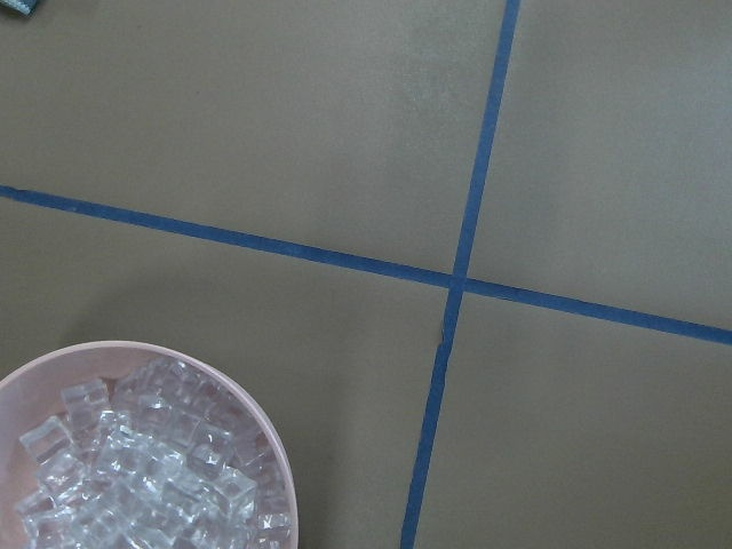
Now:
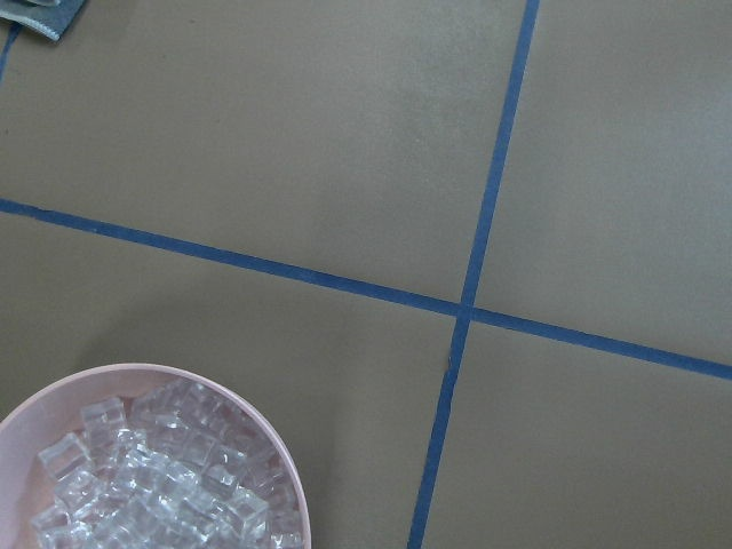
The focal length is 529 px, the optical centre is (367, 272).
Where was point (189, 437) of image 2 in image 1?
[173, 417]
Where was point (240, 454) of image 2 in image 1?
[226, 433]
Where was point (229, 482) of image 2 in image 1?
[215, 461]
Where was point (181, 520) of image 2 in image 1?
[166, 502]
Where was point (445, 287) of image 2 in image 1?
[436, 258]
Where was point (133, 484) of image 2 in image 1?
[116, 466]
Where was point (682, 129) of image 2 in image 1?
[681, 86]
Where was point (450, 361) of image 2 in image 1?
[443, 334]
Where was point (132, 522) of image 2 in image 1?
[117, 504]
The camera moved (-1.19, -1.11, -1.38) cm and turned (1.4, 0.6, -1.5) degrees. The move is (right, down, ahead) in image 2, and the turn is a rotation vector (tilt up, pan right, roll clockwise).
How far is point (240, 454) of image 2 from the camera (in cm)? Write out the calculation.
In image 1: (226, 433)
Lens distortion: small
Without the rotation = (226, 433) rotated by (-1.4, -0.6, 1.5) degrees = (215, 444)
Shift in x = 215 - 240 = -25 px
Pixels from centre = 215 - 367 = -152 px
Depth = (focal length * move right - pixels from centre * move ahead) / shift = (529 * (-1.19) - (-152) * (-1.38)) / (-25) = (-629.51 - 209.76) / (-25) = -839.27 / (-25) = 33.6 cm
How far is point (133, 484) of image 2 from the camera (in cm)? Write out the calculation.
In image 1: (116, 466)
Lens distortion: small
Without the rotation = (116, 466) rotated by (-1.4, -0.6, 1.5) degrees = (102, 475)
Shift in x = 102 - 133 = -31 px
Pixels from centre = 102 - 367 = -265 px
Depth = (focal length * move right - pixels from centre * move ahead) / shift = (529 * (-1.19) - (-265) * (-1.38)) / (-31) = (-629.51 - 365.7) / (-31) = -995.21 / (-31) = 32.1 cm
